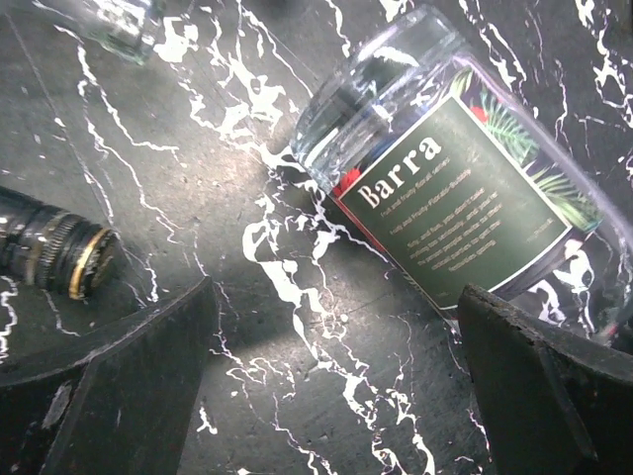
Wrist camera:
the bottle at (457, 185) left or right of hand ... Right.
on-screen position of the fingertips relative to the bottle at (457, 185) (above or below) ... Below.
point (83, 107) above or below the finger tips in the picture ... Above.
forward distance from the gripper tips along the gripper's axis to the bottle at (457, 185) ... 0.043 meters.
